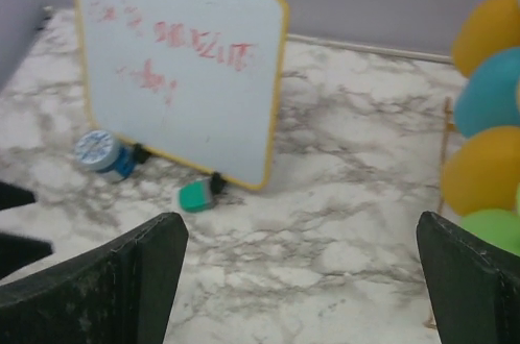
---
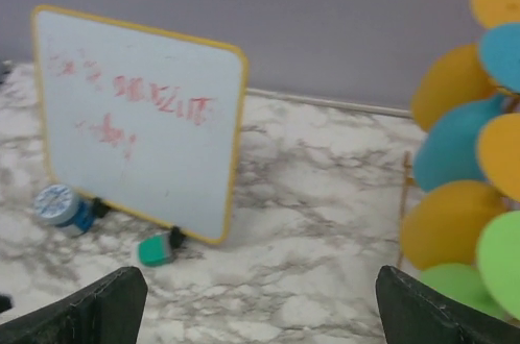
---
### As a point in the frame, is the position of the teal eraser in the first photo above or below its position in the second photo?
above

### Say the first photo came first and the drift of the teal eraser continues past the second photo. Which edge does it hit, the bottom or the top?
the bottom

